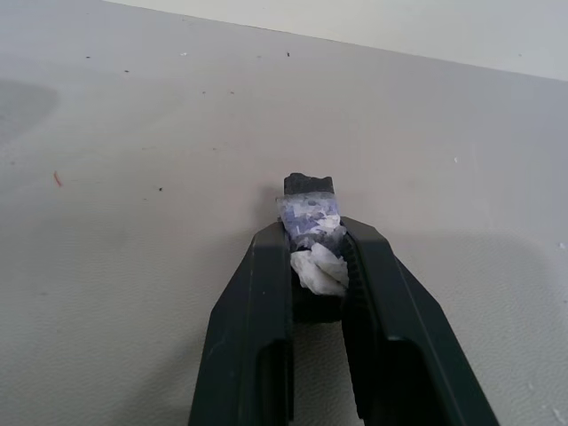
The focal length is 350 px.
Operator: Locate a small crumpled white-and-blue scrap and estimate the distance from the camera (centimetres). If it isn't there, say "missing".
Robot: 311,240, 8.3 centimeters
